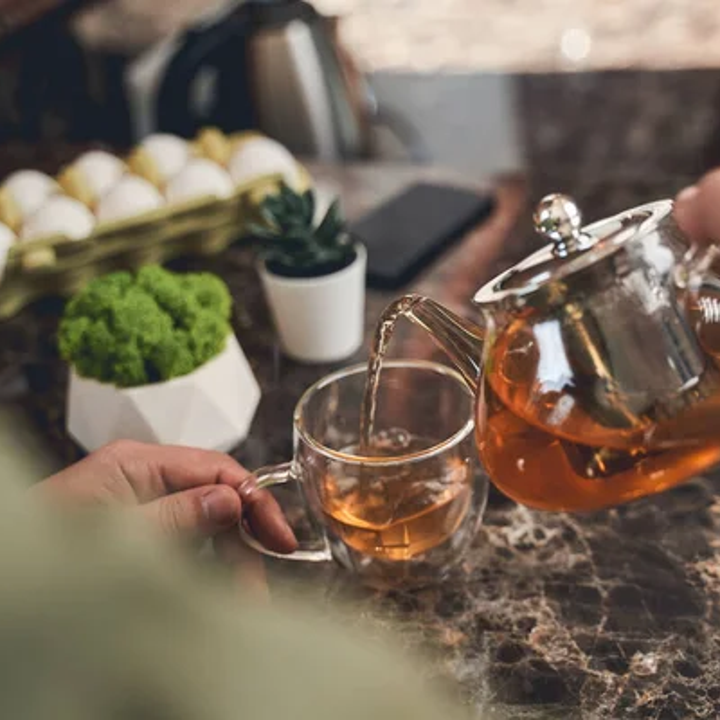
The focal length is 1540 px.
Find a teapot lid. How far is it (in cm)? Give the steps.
Position in the image: (573, 245)
Opposite edges: (474, 296), (670, 200)
Apparent size = sqrt((670 - 474)^2 + (296 - 200)^2) = 218 px
Actual size: about 8.1 cm
Depth = focal length * actual size / apparent size = 1540 * 8.1 / 218 = 57.2 cm
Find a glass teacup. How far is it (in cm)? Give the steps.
Position in the image: (387, 477)
Opposite edges: (382, 585), (391, 362)
Apparent size = sqrt((391 - 382)^2 + (585 - 362)^2) = 223 px
Actual size: about 9.7 cm
Depth = focal length * actual size / apparent size = 1540 * 9.7 / 223 = 67.0 cm
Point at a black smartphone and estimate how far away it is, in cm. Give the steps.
Position in the image: (416, 231)
Opposite edges: (368, 265), (481, 193)
Apparent size = sqrt((481 - 368)^2 + (265 - 193)^2) = 134 px
Actual size: about 8.5 cm
Depth = focal length * actual size / apparent size = 1540 * 8.5 / 134 = 97.7 cm
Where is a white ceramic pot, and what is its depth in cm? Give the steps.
Position in the image: (170, 407)
Opposite edges: (67, 420), (258, 395)
Apparent size = sqrt((258 - 67)^2 + (420 - 395)^2) = 193 px
Actual size: about 9.4 cm
Depth = focal length * actual size / apparent size = 1540 * 9.4 / 193 = 75.0 cm
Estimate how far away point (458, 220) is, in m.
0.98
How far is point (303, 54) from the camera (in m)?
1.23
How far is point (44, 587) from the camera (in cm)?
35.9
